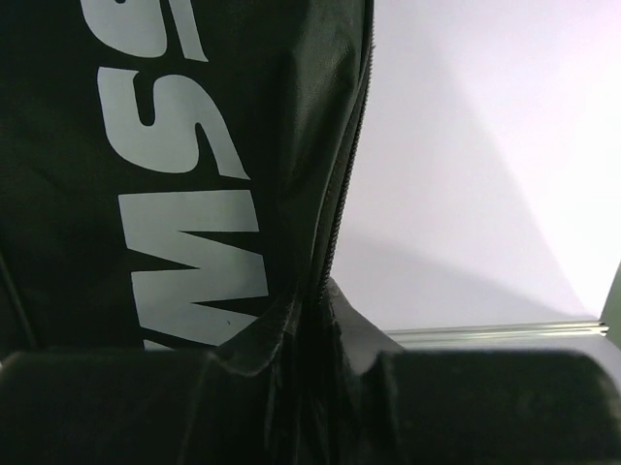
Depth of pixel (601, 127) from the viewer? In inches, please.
about 28in
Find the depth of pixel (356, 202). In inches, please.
about 31in
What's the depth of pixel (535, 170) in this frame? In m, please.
about 0.77m
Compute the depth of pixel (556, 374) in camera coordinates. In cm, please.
about 3cm
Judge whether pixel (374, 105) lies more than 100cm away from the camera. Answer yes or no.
no
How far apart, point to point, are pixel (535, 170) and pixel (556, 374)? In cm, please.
about 86cm
